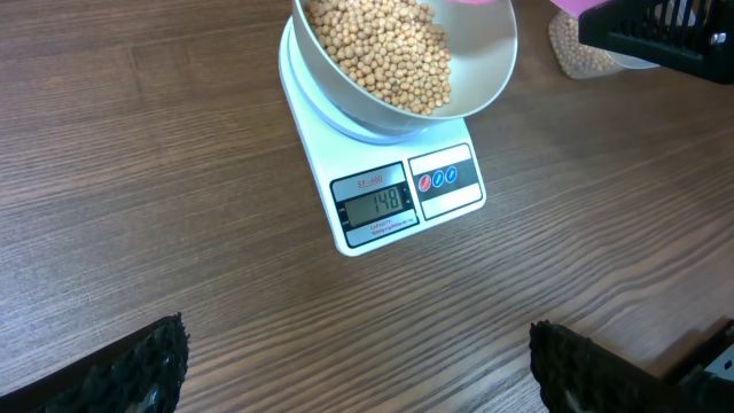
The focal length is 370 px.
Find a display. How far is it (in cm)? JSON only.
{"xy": [379, 204], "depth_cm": 30.2}
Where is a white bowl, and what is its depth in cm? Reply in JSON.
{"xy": [479, 26], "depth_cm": 29.8}
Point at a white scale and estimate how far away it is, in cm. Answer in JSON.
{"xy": [401, 187], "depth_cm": 31.1}
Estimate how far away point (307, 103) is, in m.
0.289
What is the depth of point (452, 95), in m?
0.307
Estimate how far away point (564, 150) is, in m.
0.415
